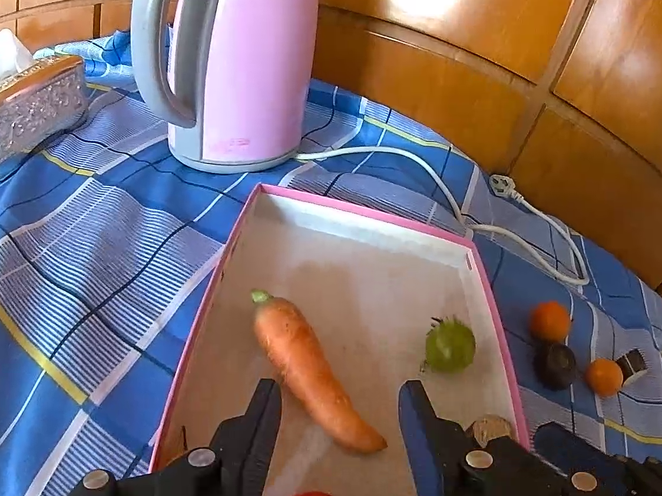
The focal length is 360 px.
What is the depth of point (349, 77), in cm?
42.5
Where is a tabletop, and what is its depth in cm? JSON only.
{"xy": [47, 296], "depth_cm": 18.3}
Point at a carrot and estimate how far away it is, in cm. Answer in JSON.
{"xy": [306, 360], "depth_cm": 17.8}
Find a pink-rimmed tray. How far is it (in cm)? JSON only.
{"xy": [359, 216], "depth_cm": 27.7}
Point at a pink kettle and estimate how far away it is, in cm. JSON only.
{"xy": [235, 43], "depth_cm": 22.6}
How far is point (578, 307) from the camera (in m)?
0.314
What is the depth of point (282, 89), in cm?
28.0
